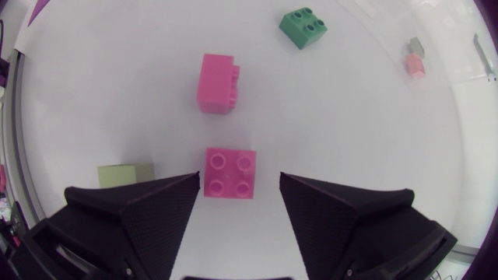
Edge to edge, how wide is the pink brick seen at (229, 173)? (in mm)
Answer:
From the image, the width of the pink brick seen at (229, 173) is estimated at 31 mm.
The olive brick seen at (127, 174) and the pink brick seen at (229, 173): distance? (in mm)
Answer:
The pink brick seen at (229, 173) lies at a distance from the olive brick seen at (127, 174) of about 64 mm.
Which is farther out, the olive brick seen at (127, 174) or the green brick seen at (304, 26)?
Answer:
Out of the olive brick seen at (127, 174) and the green brick seen at (304, 26), the one further from the camera is the green brick.
